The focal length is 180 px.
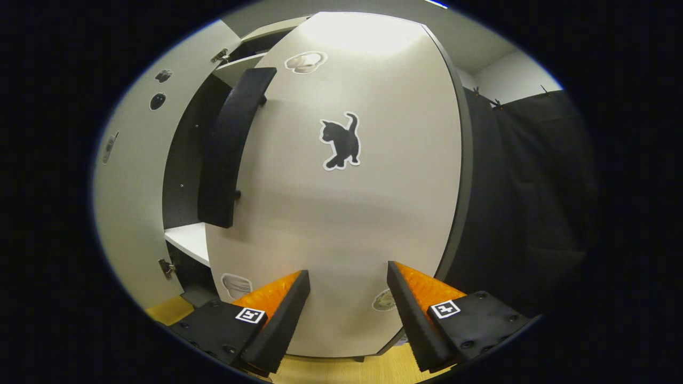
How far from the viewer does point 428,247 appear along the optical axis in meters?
0.142

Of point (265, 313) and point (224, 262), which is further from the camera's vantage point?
point (224, 262)

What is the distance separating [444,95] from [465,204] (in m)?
0.139

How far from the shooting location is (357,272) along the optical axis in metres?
0.139

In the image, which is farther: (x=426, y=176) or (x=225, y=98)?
(x=225, y=98)

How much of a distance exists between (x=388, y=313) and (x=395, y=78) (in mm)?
291

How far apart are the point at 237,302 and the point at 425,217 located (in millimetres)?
165

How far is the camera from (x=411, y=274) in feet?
0.359

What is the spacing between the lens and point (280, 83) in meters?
0.124

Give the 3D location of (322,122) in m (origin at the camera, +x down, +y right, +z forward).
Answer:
(-0.070, -0.017, 0.130)

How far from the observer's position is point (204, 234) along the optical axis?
0.255 metres

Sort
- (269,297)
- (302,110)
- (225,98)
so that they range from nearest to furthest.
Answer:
(269,297) < (302,110) < (225,98)

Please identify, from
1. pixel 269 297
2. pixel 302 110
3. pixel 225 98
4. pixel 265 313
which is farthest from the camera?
pixel 225 98

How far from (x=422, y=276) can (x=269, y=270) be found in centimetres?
13.2

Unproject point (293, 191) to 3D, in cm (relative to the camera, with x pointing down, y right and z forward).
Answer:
(-0.4, -3.9, 13.1)

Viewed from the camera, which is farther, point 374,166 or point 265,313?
point 374,166

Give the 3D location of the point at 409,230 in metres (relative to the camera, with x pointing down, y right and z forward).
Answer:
(0.034, 0.059, 0.139)

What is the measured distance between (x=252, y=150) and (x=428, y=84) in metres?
0.201

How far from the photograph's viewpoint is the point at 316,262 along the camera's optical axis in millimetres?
136

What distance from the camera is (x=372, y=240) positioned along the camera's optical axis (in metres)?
0.137

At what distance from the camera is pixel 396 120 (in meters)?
0.133

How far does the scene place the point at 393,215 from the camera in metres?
0.137

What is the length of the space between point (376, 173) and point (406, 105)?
0.085 m
